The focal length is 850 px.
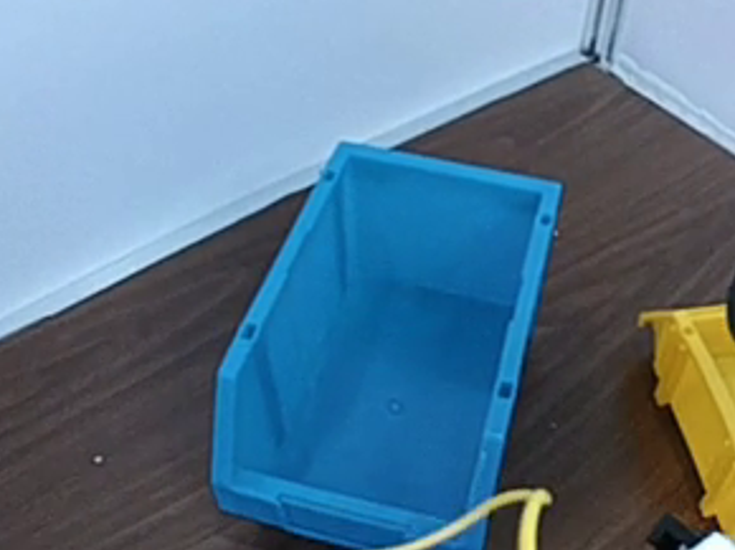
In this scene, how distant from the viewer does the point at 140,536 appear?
49.4cm

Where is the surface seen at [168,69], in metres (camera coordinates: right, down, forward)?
(-0.147, -0.146, 0.599)

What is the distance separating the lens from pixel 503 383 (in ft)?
1.421

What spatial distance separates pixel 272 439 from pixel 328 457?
39 millimetres

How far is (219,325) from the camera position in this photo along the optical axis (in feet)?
1.998

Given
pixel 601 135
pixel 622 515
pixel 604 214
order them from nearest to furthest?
1. pixel 622 515
2. pixel 604 214
3. pixel 601 135

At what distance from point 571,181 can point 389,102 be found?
18.0 centimetres

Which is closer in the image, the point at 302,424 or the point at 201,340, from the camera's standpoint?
the point at 302,424

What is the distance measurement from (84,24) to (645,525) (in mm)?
481

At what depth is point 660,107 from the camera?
2.610ft

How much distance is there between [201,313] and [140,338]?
4.9 cm

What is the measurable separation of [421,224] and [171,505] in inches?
9.87

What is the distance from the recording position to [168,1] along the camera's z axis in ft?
1.844

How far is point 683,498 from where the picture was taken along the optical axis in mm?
501

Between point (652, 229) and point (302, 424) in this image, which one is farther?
point (652, 229)

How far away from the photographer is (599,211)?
2.266ft

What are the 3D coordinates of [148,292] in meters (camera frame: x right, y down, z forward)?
(-0.165, 0.014, 0.632)

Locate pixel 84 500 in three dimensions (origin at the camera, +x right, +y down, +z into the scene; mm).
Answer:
(-181, 140, 511)

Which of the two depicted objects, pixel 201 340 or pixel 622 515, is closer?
pixel 622 515

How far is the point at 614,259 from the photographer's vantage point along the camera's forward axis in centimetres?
64.9

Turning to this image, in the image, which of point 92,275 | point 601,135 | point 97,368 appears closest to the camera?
point 97,368

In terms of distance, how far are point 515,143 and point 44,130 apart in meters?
0.406

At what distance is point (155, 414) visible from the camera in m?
0.556
